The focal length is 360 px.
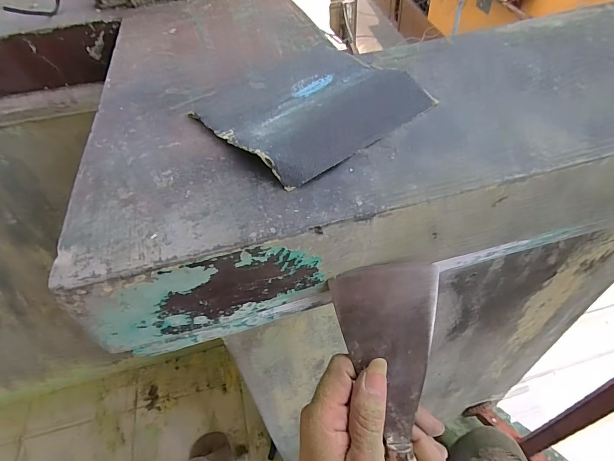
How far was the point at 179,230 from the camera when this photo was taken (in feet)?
0.638

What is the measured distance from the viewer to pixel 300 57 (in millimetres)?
322

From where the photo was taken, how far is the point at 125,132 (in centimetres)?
26.4

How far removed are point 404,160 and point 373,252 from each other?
6.1 centimetres

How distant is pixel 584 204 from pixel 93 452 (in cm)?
120.5

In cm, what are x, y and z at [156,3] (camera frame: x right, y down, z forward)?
(-20.7, -31.2, 49.1)

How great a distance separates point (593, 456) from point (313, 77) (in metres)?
2.149

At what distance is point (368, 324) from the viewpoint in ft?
0.757

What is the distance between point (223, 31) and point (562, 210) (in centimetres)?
37.0

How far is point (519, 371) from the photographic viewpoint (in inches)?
28.05

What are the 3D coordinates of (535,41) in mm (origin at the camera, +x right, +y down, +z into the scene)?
(209, -173, 327)

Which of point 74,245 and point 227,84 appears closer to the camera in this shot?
point 74,245

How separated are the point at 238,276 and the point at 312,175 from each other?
0.074m

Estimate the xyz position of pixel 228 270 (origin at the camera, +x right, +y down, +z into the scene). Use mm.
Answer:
(-43, 22, 196)

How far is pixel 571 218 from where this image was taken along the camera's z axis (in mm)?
270

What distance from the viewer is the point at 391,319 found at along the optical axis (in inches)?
9.01

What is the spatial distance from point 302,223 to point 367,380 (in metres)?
0.110

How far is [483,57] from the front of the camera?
0.311 meters

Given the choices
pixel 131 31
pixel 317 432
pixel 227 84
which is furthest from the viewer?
pixel 131 31

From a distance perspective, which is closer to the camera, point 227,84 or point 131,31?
point 227,84

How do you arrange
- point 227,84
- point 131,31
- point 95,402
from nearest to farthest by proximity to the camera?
1. point 227,84
2. point 131,31
3. point 95,402

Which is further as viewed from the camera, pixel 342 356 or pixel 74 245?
pixel 342 356

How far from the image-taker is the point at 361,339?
231 mm
